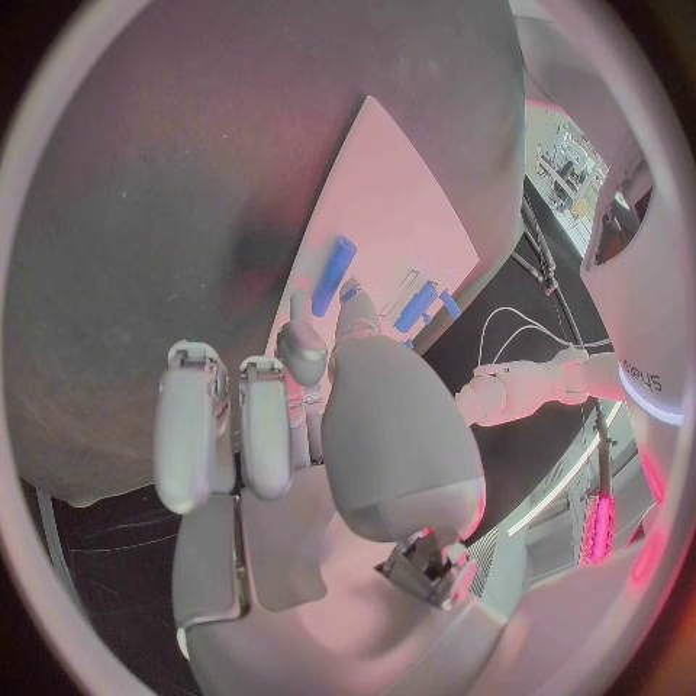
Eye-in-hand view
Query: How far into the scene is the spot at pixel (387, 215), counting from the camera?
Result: Approximately 5.0 in
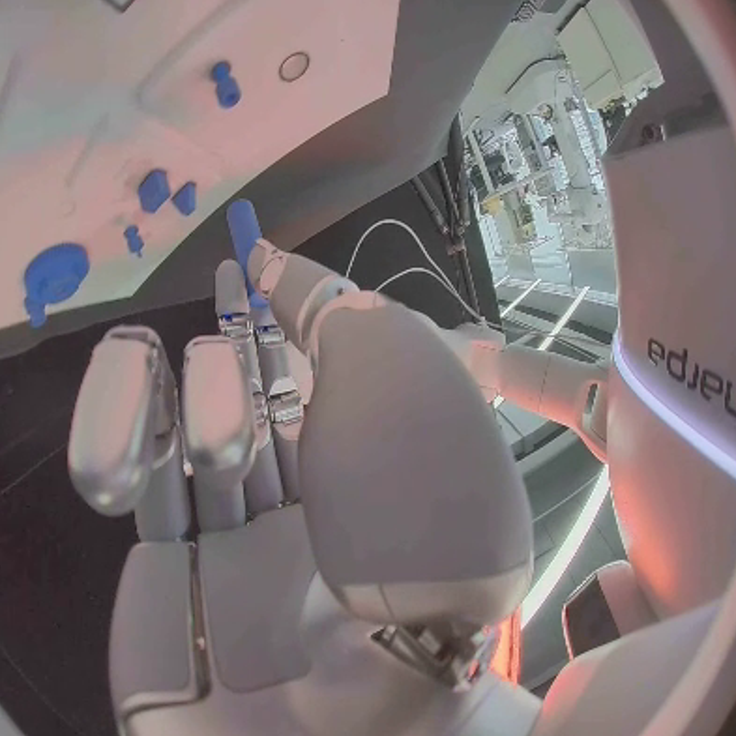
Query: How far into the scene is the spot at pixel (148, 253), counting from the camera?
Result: Approximately 8.1 in
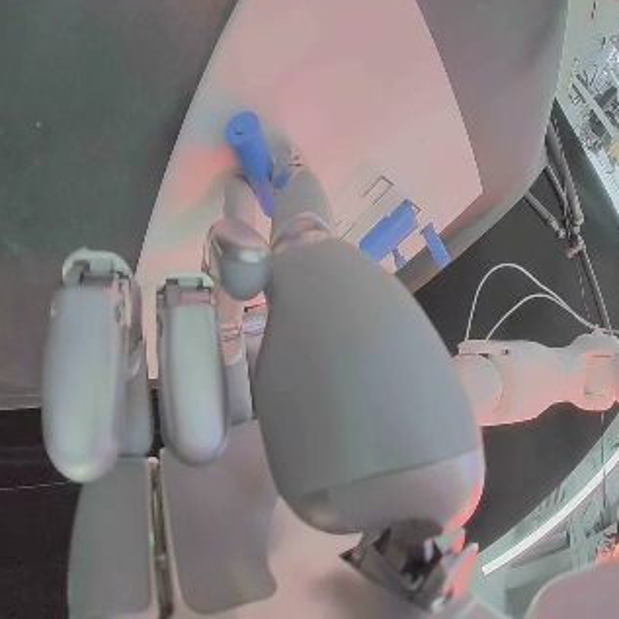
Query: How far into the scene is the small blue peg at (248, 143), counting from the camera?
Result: Approximately 3.6 in
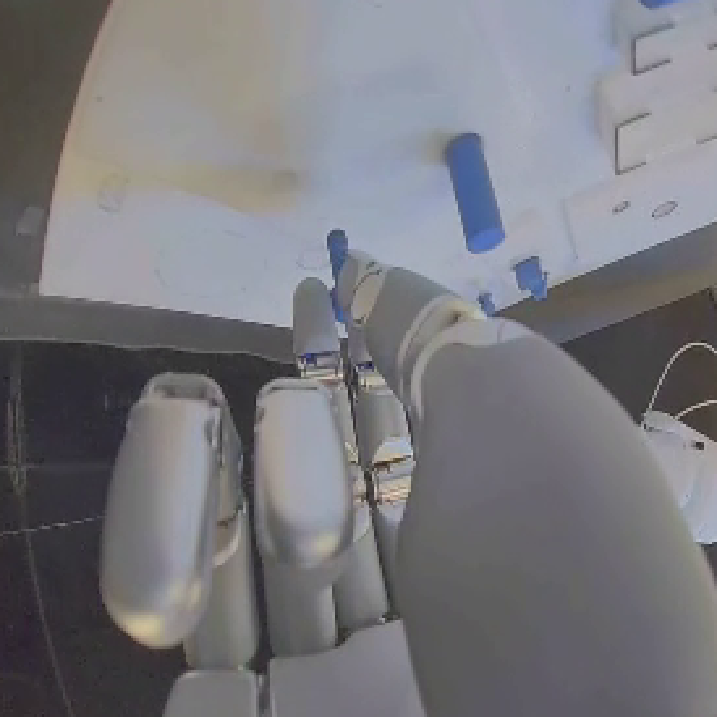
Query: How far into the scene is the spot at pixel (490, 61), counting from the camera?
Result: Approximately 4.5 in
